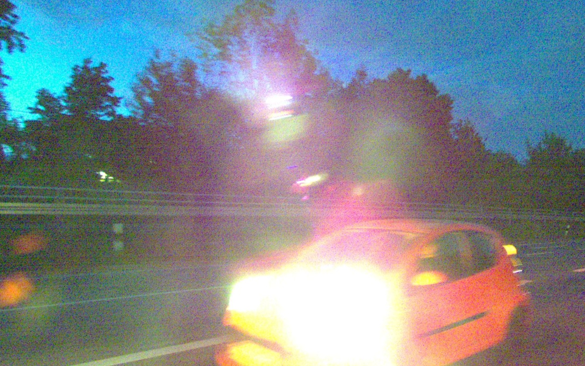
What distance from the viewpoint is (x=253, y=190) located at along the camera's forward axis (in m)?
20.9

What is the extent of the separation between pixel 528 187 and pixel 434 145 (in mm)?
16574

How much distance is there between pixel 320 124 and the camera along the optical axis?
75.0 feet

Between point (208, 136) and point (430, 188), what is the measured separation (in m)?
15.8

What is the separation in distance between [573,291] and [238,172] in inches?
577

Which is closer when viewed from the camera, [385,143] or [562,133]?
[385,143]

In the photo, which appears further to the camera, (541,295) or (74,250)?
(74,250)

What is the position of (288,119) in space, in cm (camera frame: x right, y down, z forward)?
(-18, -306, 2272)

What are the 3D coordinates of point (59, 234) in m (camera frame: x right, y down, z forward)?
(-6.45, 1.39, 12.43)

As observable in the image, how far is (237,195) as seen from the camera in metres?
20.4

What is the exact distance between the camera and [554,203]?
42161 mm

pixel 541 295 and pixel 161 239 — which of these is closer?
pixel 541 295

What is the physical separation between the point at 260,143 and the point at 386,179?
8362 mm

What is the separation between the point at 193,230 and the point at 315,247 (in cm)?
1157

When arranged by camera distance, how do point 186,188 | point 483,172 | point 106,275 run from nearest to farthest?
point 106,275
point 186,188
point 483,172

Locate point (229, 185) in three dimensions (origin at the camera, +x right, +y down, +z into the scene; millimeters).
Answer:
(-2857, 128, 20438)

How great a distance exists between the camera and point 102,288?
898cm

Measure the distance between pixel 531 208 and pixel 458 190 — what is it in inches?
479

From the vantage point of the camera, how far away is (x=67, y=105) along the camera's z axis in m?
34.9

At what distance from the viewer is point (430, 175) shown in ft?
94.8

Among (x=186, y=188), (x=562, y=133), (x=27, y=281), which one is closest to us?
(x=27, y=281)

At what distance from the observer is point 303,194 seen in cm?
2277

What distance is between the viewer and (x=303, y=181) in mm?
22898
